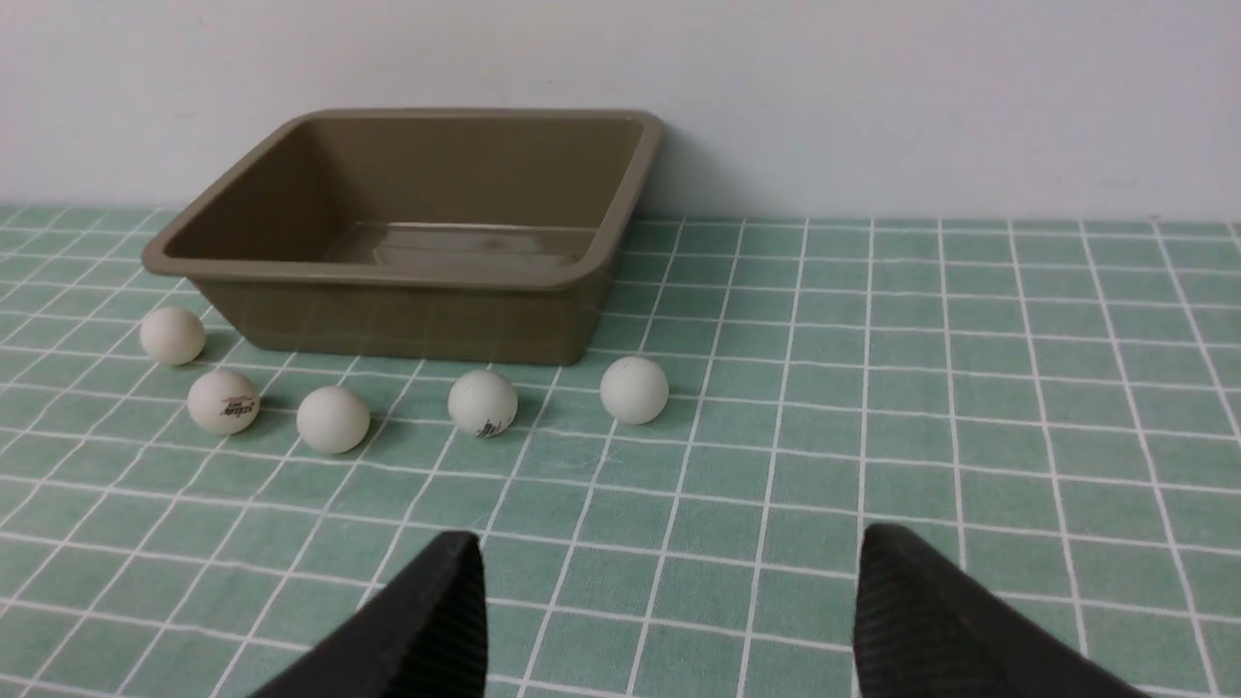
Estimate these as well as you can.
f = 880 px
Please compute the straight-line distance between the ball seen at (635,391) and the box seen at (388,282).
A: 372 mm
B: 157 mm
C: 102 mm
D: 242 mm
B
Estimate the ball seen at (635,391)'s real width, not how big it looks in the image.
A: 27 mm
B: 58 mm
C: 40 mm
D: 85 mm
C
what depth is the box seen at (388,282) at
A: 925 mm
B: 511 mm
C: 156 mm
D: 282 mm
B
